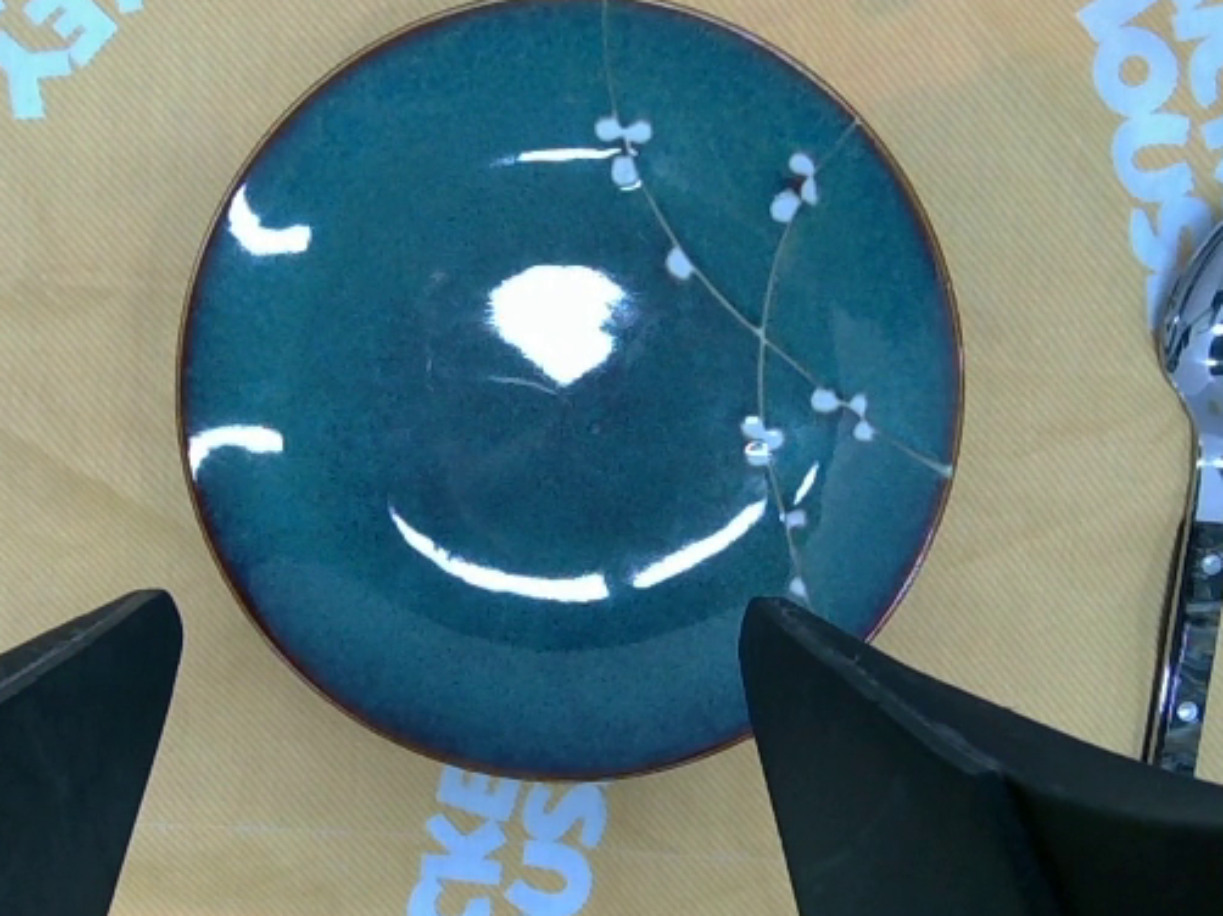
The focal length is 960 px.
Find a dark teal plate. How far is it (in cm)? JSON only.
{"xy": [507, 451], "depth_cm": 27.9}
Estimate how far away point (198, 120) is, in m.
0.274
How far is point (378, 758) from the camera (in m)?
0.294
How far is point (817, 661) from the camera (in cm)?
11.5
